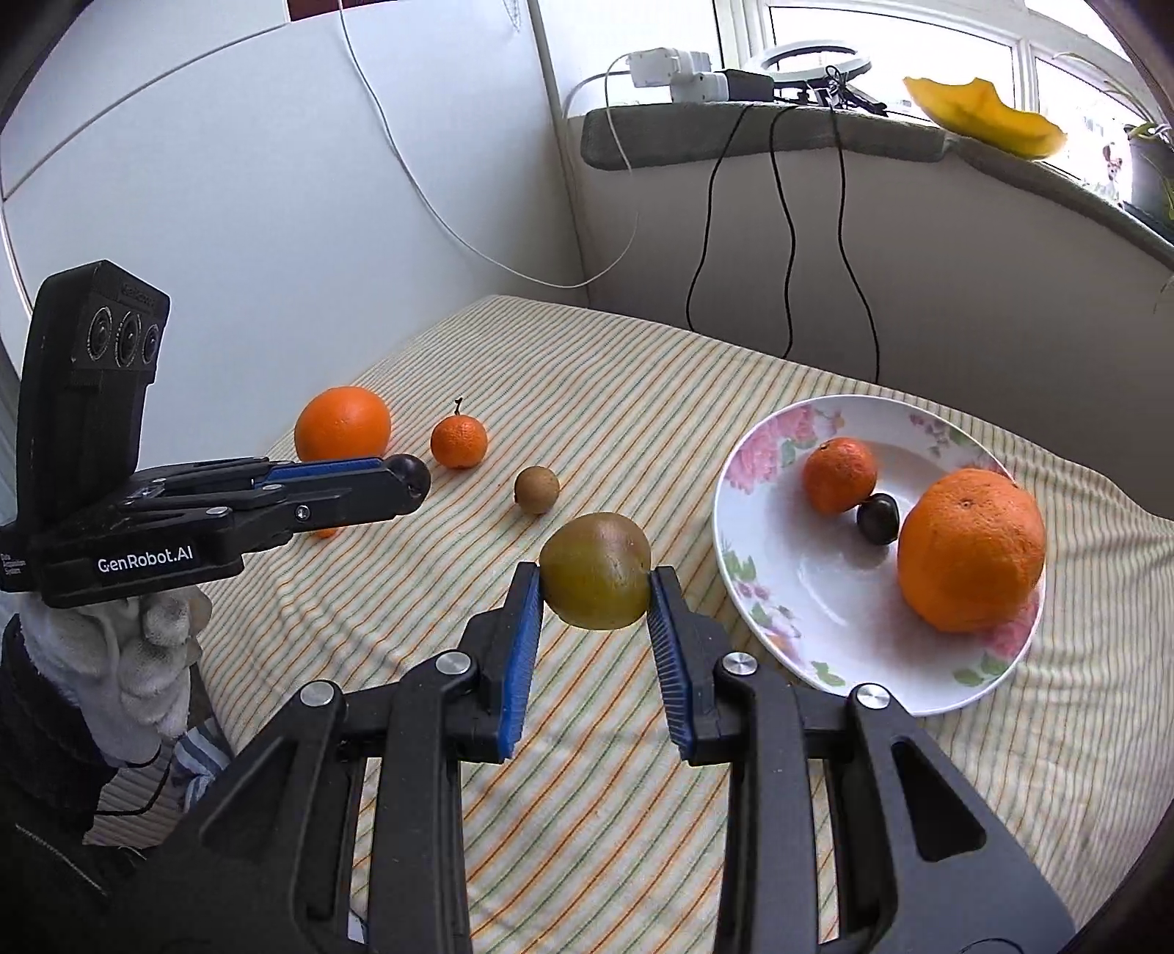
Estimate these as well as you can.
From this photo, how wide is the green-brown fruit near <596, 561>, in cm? 2.8 cm
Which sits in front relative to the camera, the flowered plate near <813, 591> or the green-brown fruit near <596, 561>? the green-brown fruit
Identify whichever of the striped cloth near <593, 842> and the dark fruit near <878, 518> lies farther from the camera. the dark fruit
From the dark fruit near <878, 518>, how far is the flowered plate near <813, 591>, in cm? 4.7 cm
